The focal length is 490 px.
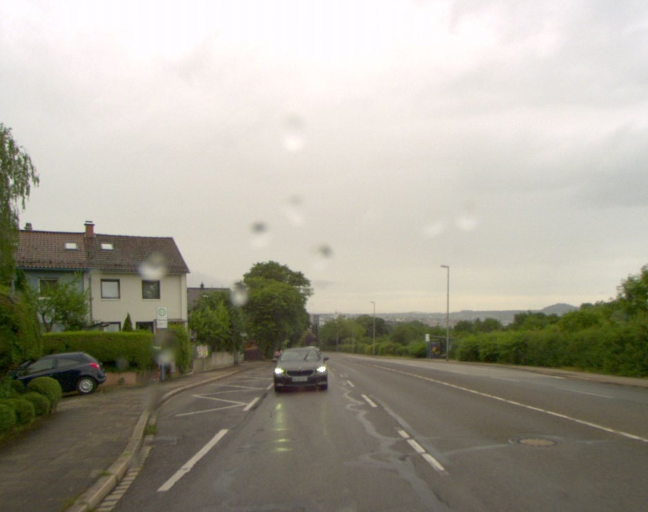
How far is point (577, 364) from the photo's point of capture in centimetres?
2800

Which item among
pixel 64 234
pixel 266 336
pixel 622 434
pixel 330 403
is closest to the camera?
pixel 622 434

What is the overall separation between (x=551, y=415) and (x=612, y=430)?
6.56 feet

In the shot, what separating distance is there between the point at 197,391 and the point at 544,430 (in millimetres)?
13443

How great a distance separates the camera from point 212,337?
32563 millimetres

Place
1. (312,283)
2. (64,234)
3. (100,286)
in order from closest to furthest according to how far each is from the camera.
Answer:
(100,286) < (64,234) < (312,283)

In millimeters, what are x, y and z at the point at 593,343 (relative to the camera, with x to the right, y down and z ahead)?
(13743, 4571, 25107)

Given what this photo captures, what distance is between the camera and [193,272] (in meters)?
32.8

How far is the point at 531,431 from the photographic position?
8566mm

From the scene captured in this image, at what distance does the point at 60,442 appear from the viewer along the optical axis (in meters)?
7.77

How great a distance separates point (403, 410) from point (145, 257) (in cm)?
2620

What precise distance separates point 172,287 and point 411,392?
21.2 m

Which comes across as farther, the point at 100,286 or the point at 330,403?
the point at 100,286

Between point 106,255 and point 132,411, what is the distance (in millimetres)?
22786

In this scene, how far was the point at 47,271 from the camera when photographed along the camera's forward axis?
29.2m

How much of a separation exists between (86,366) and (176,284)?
17.9 metres

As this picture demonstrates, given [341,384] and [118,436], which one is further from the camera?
[341,384]

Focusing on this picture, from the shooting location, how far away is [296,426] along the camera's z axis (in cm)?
950

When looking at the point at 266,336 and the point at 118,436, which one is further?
the point at 266,336

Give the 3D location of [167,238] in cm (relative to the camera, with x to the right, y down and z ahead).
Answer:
(-1182, -119, 3719)

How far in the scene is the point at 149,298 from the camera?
105 feet

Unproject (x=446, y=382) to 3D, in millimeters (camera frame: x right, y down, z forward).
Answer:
(5018, 5216, 19602)

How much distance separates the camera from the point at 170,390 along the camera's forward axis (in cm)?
1708
